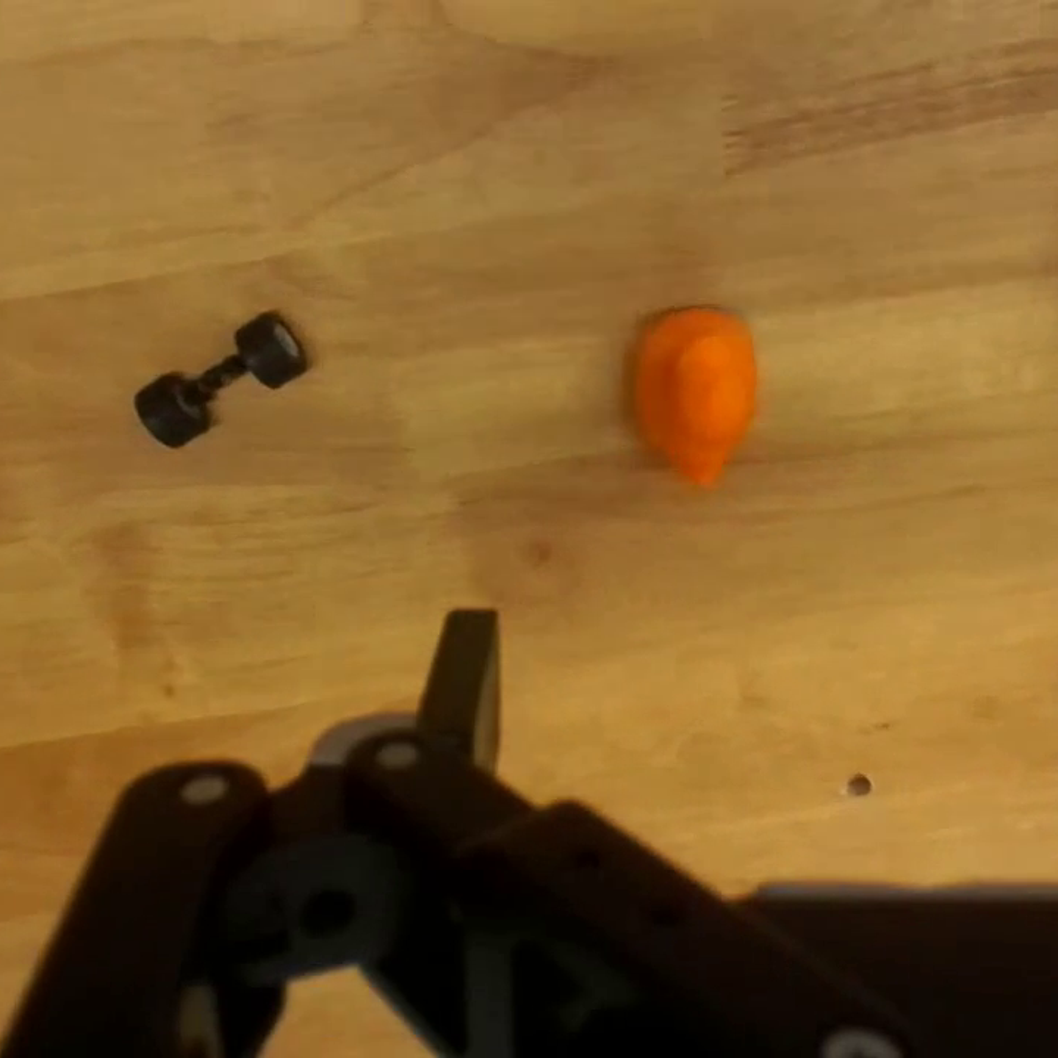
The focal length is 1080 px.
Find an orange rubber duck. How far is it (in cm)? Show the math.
Location: (694, 369)
Edges: (695, 307), (695, 482)
Span in the image = 482 - 307 = 175 px
Real span: about 5.1 cm
Distance = focal length * real span / span in the image = 1080 * 5.1 / 175 = 31.5 cm
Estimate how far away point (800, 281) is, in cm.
33.0
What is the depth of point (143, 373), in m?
0.342
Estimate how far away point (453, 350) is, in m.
0.339
